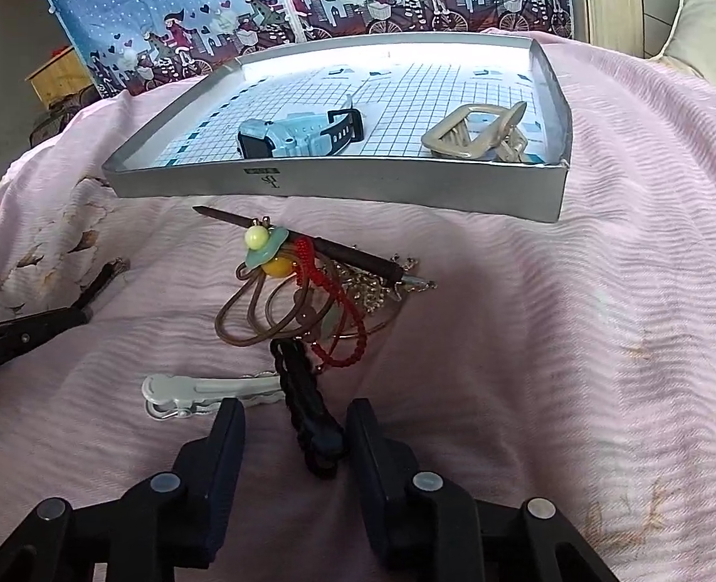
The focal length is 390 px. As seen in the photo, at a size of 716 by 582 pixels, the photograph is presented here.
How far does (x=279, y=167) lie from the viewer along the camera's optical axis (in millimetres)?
203

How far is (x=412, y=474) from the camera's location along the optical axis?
8.1 cm

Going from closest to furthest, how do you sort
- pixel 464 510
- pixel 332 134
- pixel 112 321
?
1. pixel 464 510
2. pixel 112 321
3. pixel 332 134

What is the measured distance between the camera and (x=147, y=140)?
313 mm

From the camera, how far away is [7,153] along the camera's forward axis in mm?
1392

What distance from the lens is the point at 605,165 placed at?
0.190 m

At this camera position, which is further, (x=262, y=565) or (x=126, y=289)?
(x=126, y=289)

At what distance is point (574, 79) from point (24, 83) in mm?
2638

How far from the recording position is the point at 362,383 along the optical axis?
123mm

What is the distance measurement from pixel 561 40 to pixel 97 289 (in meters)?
0.532

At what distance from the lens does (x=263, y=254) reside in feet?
0.545

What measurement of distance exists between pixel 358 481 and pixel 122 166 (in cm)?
33.1

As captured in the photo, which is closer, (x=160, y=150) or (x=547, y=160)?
(x=547, y=160)

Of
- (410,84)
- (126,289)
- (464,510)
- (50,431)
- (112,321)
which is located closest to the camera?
(464,510)

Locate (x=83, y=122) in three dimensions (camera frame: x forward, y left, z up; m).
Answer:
(0.440, 0.405, 0.271)

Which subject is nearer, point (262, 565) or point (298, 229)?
point (262, 565)

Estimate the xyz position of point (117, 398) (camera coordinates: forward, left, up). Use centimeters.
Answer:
(11.5, 8.5, -3.9)

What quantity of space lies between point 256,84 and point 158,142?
0.134 metres

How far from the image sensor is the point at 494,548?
0.063 metres

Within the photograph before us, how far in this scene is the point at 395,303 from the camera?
141 mm

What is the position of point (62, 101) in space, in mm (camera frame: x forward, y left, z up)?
(1074, 1143, 806)

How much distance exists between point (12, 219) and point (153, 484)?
401mm

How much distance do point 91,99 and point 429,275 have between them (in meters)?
1.494
